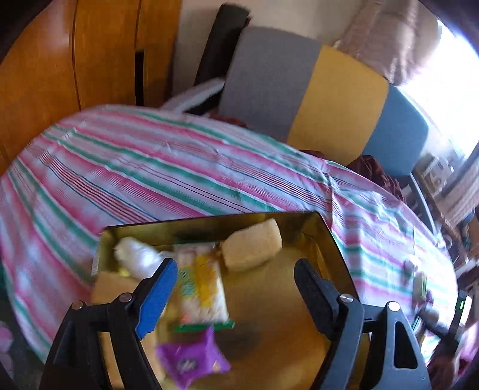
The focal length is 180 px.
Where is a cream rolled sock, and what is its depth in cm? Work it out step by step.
Pixel: (254, 243)
Opposite edges: (244, 228), (259, 266)
Apparent span = √((259 − 244)² + (266 − 228)²) = 41 px
Actual span ≈ 4.5 cm
Distance = focal length × actual span ÷ apparent span = 180 × 4.5 ÷ 41 = 19.8 cm
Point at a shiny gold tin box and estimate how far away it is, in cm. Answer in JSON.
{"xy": [329, 240], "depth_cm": 21.6}
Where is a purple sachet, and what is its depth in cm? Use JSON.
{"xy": [192, 360], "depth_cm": 12.2}
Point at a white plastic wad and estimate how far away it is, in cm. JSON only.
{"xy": [138, 255], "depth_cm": 16.8}
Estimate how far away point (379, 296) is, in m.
0.224
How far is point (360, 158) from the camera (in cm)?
55.7
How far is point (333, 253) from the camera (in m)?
0.210
